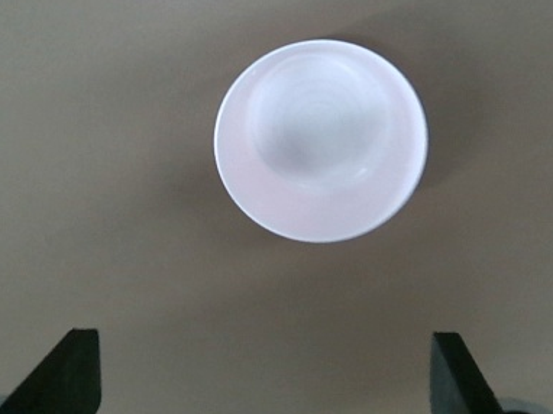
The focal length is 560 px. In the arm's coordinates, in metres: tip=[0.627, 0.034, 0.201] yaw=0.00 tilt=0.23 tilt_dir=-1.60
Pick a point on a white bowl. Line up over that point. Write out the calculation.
White bowl: at (322, 125)
Where the gripper would land: (287, 132)
Offset right in the image ≈ 0.021 m
Offset up in the image ≈ 0.004 m
Image right, in the arm's axes = (cos(yaw), sin(yaw)) = (cos(0.00), sin(0.00)) = (1.000, 0.000)
Image up, in the arm's axes = (-sin(yaw), cos(yaw)) = (0.000, 1.000)
Move = offset right × image right + offset up × image up = 0.021 × (1.000, 0.000) + 0.004 × (0.000, 1.000) = (0.021, 0.004) m
New position = tip + move = (0.627, 0.034) + (0.021, 0.004) = (0.648, 0.038) m
Distance to move = √(0.021² + 0.004²) = 0.021 m
Already lined up (within 0.02 m)? 0.021 ≥ 0.02, so no
